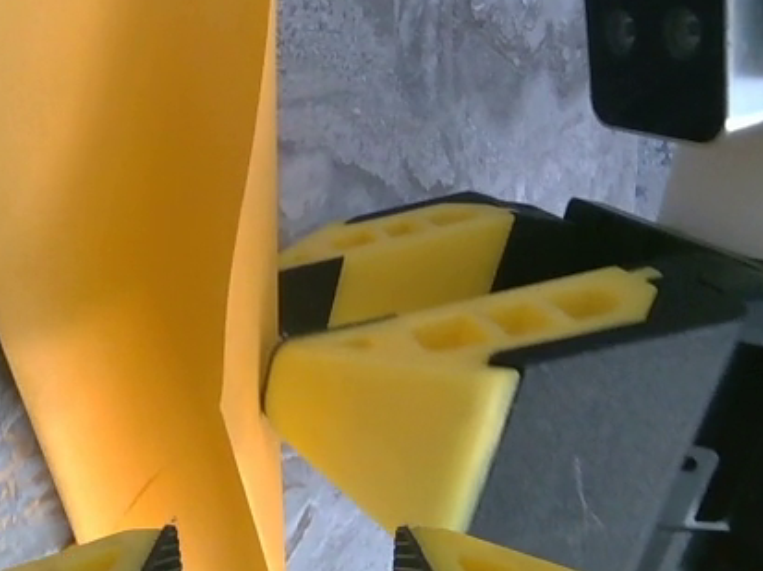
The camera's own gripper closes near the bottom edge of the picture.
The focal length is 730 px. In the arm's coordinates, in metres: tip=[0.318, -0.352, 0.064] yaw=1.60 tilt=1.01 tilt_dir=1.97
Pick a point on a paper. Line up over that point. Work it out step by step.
Paper: at (102, 183)
Where the gripper would land: (53, 487)
Gap right in the picture ~ 0.009 m
Gap up in the picture ~ 0.049 m
Picture right, in the arm's axes = (cos(yaw), sin(yaw)) = (cos(1.60), sin(1.60)) = (-0.029, 1.000)
Picture up, in the arm's axes = (-sin(yaw), cos(yaw)) = (-1.000, -0.029)
Move = gap right * picture right + gap up * picture up = 0.009 * (-0.029, 1.000) + 0.049 * (-1.000, -0.029) = (-0.049, 0.008) m
Goal = tip + move = (0.318, -0.352) + (-0.049, 0.008) = (0.269, -0.344) m
Distance to move = sqrt((-0.049)**2 + 0.008**2) = 0.050 m
Already lined up (within 0.02 m)? 0.050 >= 0.02, so no
